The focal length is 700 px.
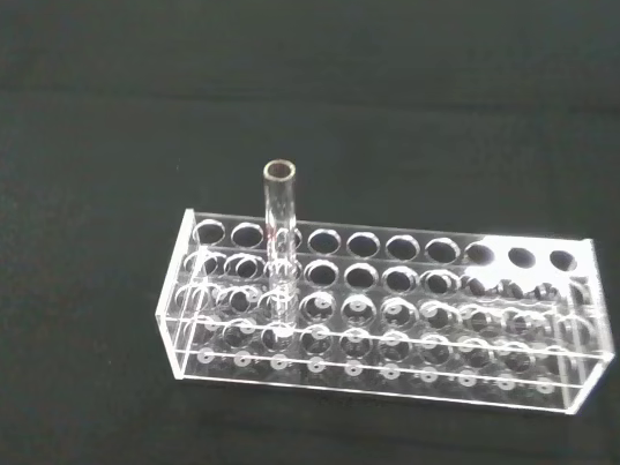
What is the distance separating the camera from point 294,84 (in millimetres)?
636

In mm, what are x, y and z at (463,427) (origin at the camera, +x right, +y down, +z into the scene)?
(93, 118, 426)

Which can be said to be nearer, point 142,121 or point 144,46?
point 142,121

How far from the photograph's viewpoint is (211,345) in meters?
0.438

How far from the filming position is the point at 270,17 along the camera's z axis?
0.701 metres

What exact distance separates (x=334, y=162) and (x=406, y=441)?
0.789 feet

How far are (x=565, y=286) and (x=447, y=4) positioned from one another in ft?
1.289

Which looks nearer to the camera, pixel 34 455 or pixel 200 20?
pixel 34 455

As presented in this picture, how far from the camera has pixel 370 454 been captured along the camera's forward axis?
41.6cm

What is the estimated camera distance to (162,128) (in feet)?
1.959

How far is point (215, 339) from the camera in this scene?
438 mm

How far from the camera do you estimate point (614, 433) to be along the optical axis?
16.71 inches

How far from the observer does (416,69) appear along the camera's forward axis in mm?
650

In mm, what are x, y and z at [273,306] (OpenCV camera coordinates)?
(-22, 44, 416)

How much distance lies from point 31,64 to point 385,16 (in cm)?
33.6

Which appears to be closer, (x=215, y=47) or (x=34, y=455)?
(x=34, y=455)

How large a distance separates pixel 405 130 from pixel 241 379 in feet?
0.869
